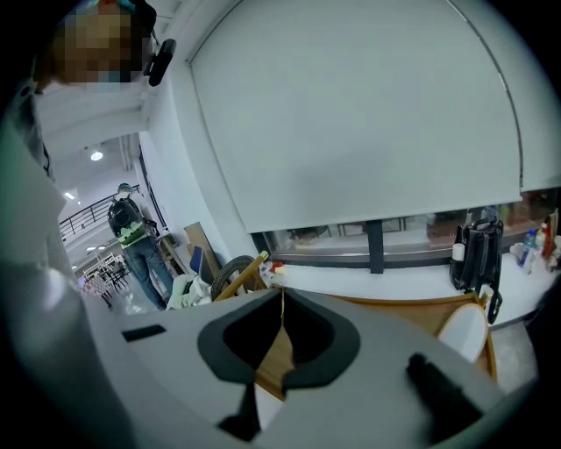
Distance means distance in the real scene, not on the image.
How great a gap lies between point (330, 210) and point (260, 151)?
0.51 metres

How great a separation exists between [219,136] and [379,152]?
1.00 m

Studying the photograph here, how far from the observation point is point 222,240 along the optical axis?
95.7 centimetres

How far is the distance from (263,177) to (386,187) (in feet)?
2.09

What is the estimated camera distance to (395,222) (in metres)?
0.80

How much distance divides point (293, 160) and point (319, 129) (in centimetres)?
19.2

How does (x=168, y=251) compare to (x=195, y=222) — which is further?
(x=168, y=251)

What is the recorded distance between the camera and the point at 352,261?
793mm

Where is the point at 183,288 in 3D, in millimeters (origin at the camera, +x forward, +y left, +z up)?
(926, 860, -556)

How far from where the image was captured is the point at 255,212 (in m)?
0.93

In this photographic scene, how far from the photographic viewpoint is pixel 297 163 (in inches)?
24.38

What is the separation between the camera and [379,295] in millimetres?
552

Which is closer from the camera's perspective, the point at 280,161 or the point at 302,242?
the point at 280,161

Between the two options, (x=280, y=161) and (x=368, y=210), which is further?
(x=280, y=161)

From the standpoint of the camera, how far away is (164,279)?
46.94 inches

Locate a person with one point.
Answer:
(136, 239)

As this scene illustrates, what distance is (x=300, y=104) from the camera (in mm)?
480

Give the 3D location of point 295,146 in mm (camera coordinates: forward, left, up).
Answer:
(585, -63, 378)
